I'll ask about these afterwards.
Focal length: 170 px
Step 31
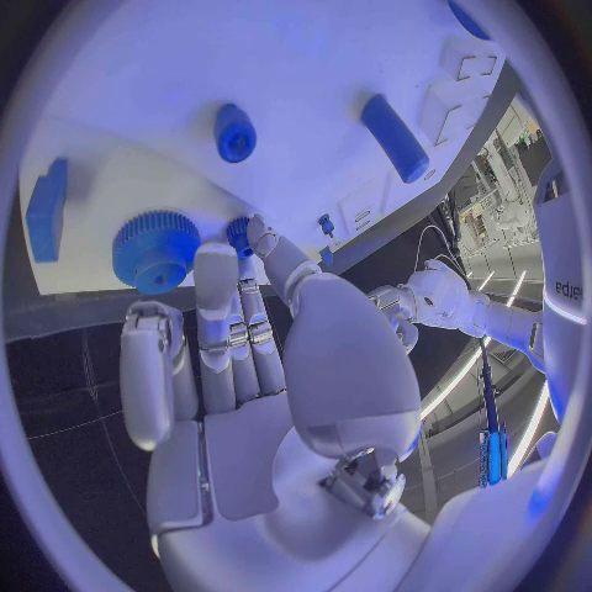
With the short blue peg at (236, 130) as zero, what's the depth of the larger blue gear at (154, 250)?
0.037 m
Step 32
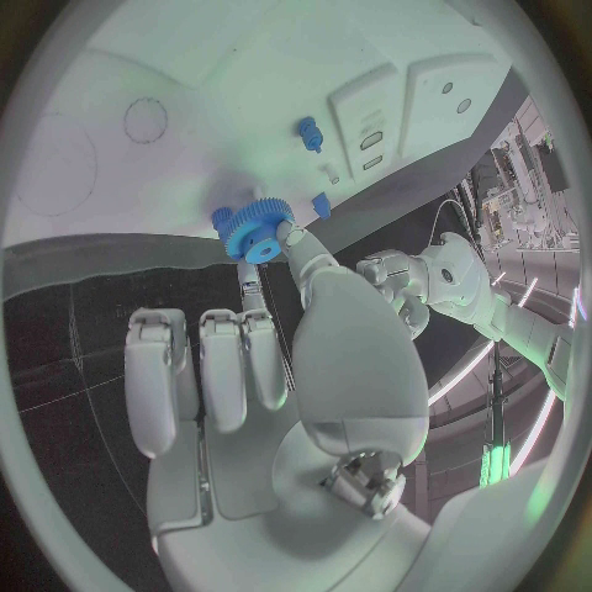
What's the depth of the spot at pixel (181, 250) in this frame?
0.177 m
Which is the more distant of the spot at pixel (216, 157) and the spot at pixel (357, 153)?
the spot at pixel (357, 153)
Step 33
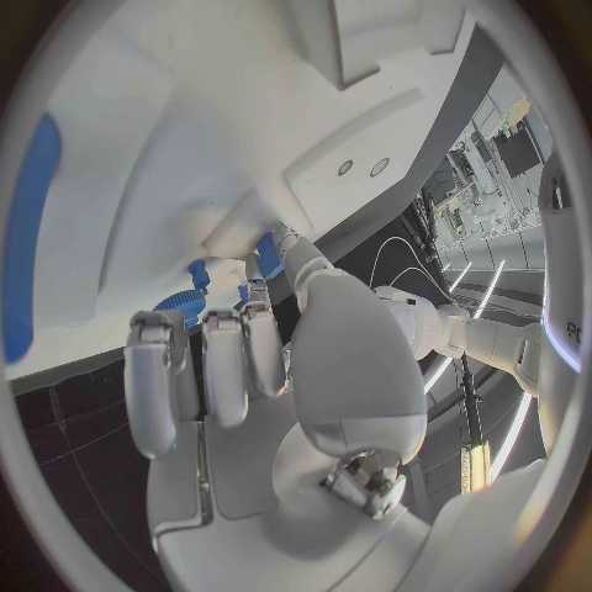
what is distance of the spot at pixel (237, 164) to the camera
0.070 m
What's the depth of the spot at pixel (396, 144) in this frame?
0.104 m
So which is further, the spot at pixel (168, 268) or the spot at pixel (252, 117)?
the spot at pixel (168, 268)
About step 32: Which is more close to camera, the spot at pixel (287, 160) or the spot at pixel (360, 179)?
the spot at pixel (287, 160)
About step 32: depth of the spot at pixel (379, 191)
0.254 m
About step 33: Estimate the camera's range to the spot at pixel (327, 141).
0.083 m
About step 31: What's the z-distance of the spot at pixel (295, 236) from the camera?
0.188 m
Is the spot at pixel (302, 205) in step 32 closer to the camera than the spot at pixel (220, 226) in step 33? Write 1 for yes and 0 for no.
0
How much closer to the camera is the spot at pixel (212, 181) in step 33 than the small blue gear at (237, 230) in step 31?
0.043 m
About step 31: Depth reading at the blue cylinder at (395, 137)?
0.055 m
